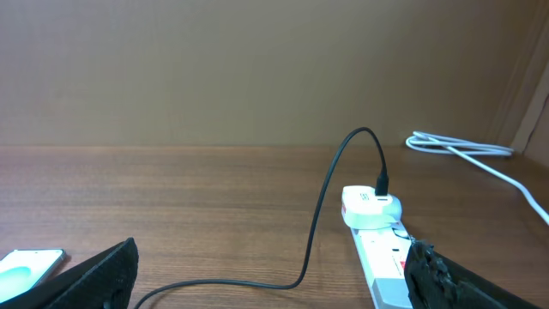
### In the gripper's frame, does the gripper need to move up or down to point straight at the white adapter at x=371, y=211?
down

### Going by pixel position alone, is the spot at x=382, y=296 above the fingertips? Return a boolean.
false

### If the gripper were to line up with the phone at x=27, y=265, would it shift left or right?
left

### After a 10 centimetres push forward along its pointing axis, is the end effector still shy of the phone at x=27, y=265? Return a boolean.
true

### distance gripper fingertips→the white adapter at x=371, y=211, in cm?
26 centimetres

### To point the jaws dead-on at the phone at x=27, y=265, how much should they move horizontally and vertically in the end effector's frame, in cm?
left: 28 centimetres / down: 17 centimetres

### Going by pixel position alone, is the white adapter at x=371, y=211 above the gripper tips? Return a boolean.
true

